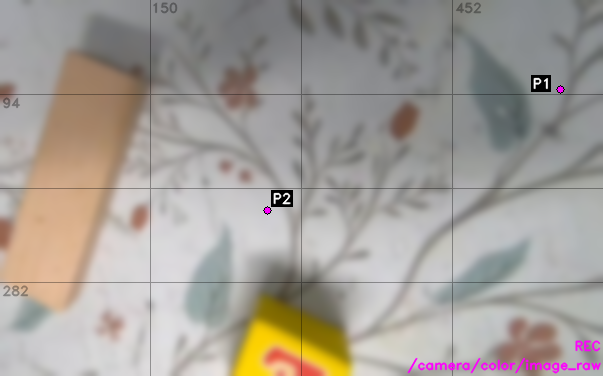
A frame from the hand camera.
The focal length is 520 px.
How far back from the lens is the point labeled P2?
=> Approximately 16.3 cm
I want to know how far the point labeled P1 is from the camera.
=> Approximately 15.7 cm
